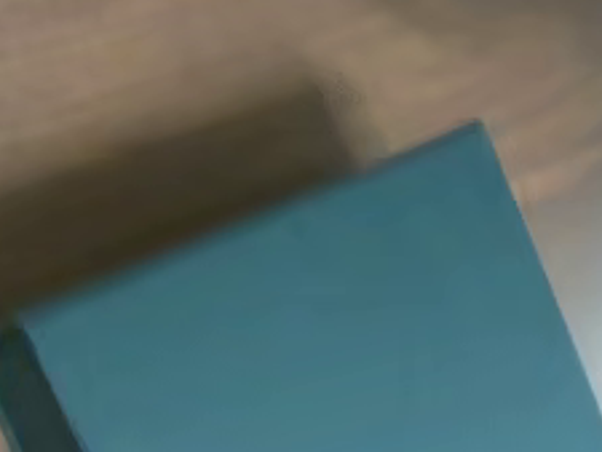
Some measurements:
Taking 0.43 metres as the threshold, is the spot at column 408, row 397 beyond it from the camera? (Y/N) N
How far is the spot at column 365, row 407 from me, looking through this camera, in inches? About 11.6 inches
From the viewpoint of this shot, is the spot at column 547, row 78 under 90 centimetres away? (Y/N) Y
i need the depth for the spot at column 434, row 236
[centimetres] About 32.9 centimetres
